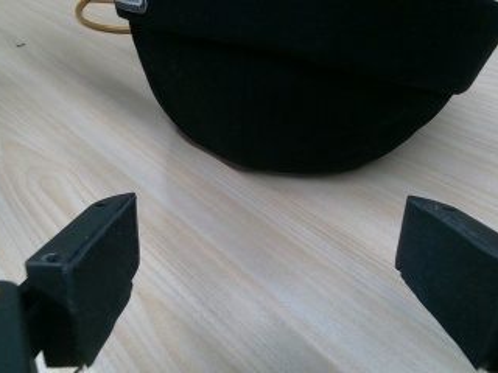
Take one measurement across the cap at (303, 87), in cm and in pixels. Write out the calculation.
True size ~ 15.4 cm
Opposite edges: (151, 87), (467, 87)
Size in pixels = 467 - 151 = 316 px
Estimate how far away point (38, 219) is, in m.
0.180
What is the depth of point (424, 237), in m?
0.087
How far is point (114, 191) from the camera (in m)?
0.191
